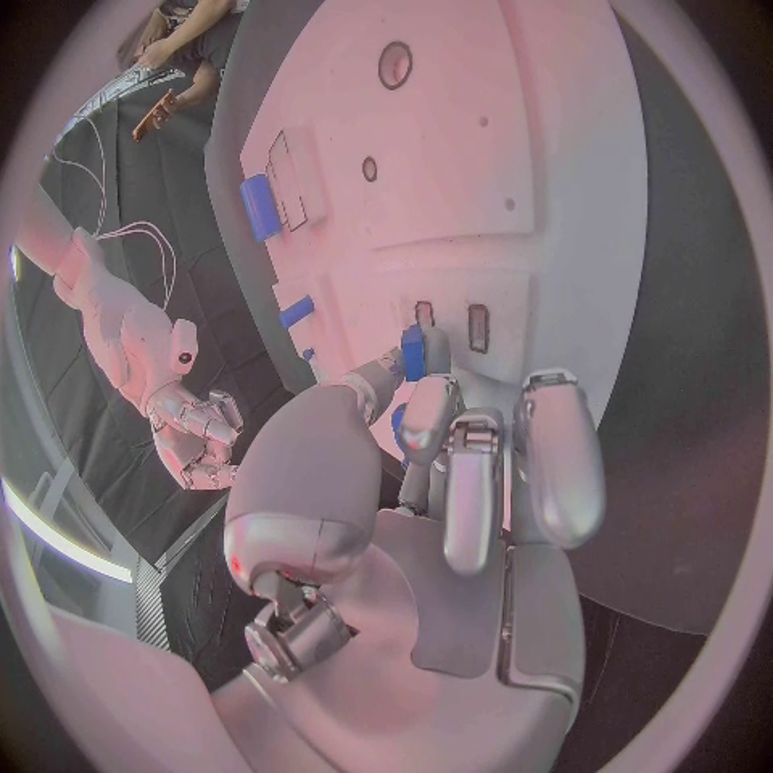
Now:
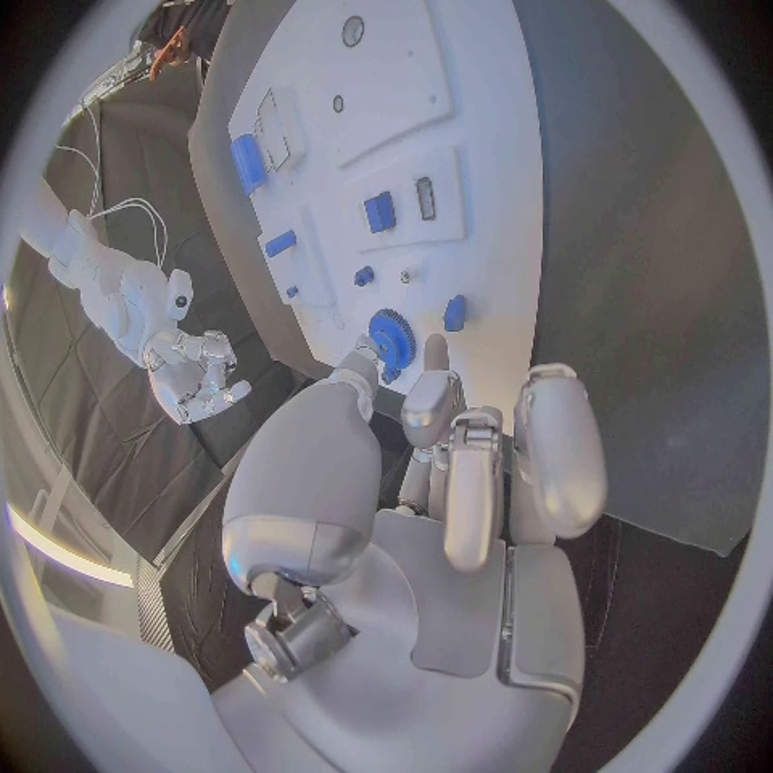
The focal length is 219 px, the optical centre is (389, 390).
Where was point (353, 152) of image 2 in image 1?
[388, 239]
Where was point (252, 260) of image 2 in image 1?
[266, 301]
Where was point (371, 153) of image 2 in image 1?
[411, 246]
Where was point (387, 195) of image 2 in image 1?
[428, 307]
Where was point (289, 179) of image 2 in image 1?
[307, 239]
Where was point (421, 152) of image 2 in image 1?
[478, 266]
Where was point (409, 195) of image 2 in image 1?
[458, 318]
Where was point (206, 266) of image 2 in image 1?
[222, 283]
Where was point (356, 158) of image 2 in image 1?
[392, 248]
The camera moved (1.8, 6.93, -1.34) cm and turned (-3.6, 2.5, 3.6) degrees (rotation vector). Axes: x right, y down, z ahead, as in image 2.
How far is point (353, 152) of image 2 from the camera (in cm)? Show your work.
Match in image 1: (388, 239)
Lens distortion: too large to triangulate
Estimated depth ~ 13.6 cm
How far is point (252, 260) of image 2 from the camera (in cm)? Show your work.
Match in image 1: (266, 301)
Lens distortion: too large to triangulate
Estimated depth ~ 38.1 cm
